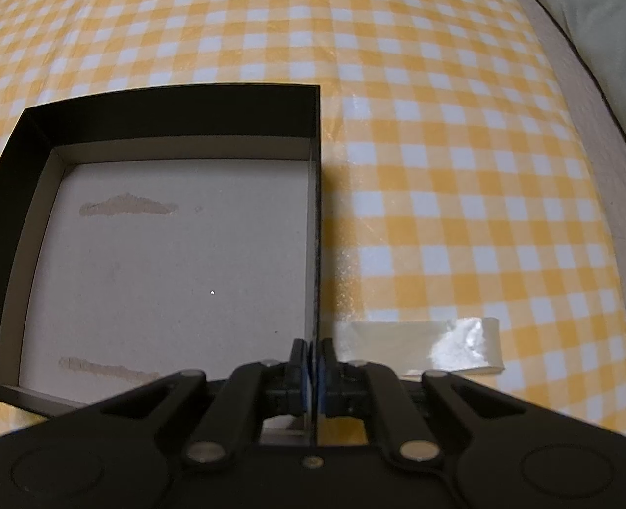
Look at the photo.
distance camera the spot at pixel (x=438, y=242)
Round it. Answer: approx. 9 inches
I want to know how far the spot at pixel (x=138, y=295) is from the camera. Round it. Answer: approx. 8 inches
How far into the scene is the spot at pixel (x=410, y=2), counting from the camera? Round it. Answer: approx. 12 inches
